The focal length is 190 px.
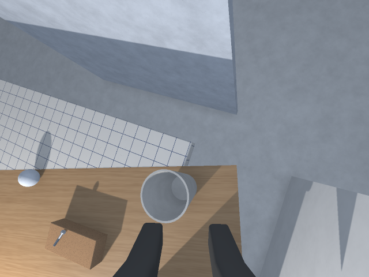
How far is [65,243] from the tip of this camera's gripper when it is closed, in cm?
44.0

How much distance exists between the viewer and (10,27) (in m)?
1.607

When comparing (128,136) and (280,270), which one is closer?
(128,136)

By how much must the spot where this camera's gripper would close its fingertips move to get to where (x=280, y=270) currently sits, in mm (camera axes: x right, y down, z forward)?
(331, 410, 572)

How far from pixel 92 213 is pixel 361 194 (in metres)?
0.567

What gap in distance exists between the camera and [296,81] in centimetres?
93.9

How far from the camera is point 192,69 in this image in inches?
23.88

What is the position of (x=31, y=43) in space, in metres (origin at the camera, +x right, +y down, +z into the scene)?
(-1.210, -0.754, 1.512)

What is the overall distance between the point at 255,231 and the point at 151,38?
91.8 centimetres

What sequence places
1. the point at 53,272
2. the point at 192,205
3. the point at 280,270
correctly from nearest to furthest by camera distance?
the point at 192,205
the point at 53,272
the point at 280,270

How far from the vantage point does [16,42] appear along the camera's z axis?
156.3 cm

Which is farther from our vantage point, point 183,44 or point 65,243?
point 183,44

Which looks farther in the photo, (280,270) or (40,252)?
(280,270)

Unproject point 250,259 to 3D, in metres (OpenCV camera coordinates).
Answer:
(0.311, 0.571, 0.900)

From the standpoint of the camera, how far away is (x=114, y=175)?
0.432m

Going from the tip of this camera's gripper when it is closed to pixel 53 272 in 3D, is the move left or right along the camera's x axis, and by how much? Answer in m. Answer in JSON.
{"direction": "left", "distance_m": 0.308}

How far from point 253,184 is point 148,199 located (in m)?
0.754

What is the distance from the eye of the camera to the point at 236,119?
3.273ft

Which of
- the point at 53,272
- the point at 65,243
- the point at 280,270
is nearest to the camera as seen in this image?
the point at 65,243

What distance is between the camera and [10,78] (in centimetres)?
153.1

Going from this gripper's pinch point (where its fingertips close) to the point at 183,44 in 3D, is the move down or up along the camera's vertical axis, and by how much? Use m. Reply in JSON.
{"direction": "up", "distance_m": 0.277}

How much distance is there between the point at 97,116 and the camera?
0.466 metres

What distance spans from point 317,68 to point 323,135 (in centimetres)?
32.5

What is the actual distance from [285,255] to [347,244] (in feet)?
1.137

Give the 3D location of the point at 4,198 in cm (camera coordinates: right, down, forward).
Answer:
(-48.6, 16.3, 51.8)

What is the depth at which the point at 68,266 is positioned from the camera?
43.7cm

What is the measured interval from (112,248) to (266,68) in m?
1.011
